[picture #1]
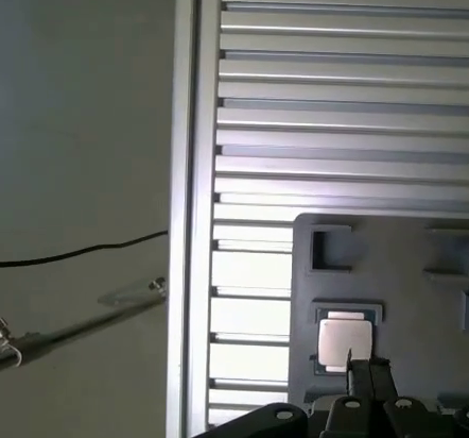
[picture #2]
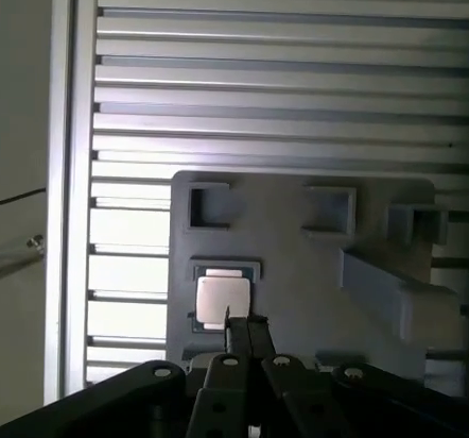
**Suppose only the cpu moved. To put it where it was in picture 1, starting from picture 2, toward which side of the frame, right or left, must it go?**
right

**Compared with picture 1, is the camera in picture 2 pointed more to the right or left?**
right

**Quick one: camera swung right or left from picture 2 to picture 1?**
left

